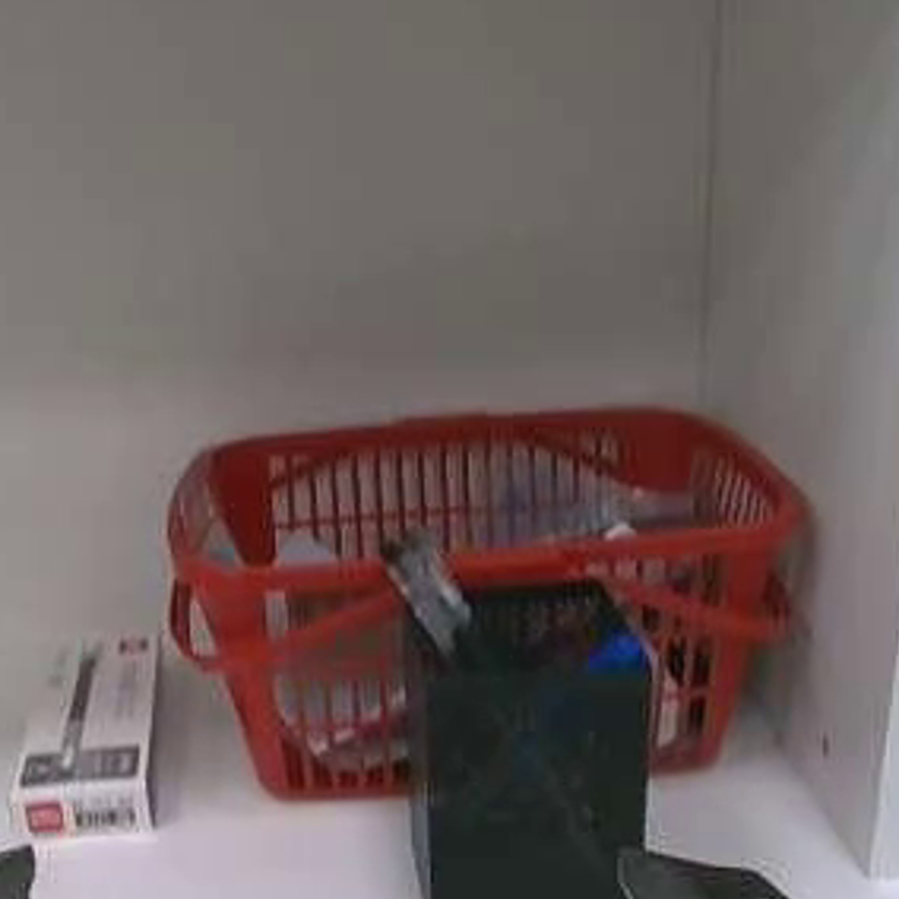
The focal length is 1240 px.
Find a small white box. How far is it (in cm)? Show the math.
Pixel: (99, 739)
Opposite edges: (24, 736), (154, 738)
Size in pixels = √((154 - 24)² + (738 - 736)²) = 130 px
Actual size ≈ 5.9 cm
Distance from the camera = focal length × actual size / size in pixels = 1240 × 5.9 / 130 = 56.3 cm
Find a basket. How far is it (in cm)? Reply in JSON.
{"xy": [533, 565], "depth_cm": 44.5}
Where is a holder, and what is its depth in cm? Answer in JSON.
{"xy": [530, 764], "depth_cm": 39.2}
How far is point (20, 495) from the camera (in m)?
0.648
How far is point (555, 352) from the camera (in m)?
0.611
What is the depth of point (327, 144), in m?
0.573
